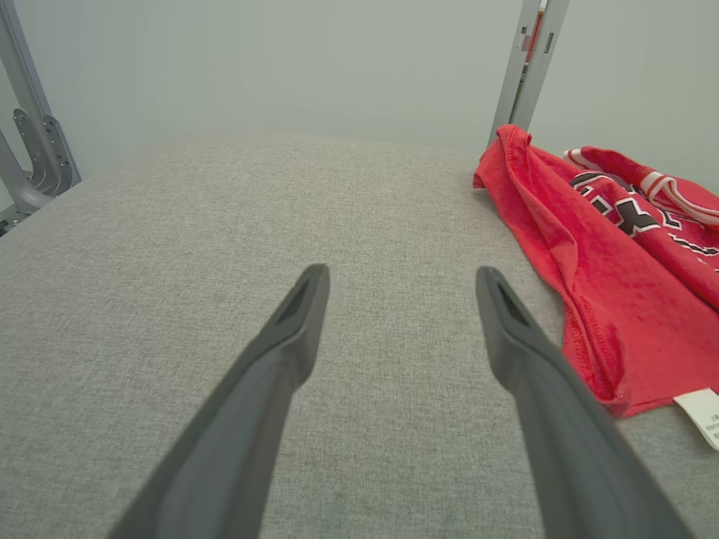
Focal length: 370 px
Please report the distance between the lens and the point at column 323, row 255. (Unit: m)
0.269 meters
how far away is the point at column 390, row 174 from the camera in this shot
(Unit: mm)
378 millimeters
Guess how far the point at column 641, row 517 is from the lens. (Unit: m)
0.047 meters
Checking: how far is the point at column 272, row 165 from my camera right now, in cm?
38.6 centimeters
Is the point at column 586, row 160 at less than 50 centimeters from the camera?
yes
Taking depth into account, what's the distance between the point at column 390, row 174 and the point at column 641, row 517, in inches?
14.1 inches
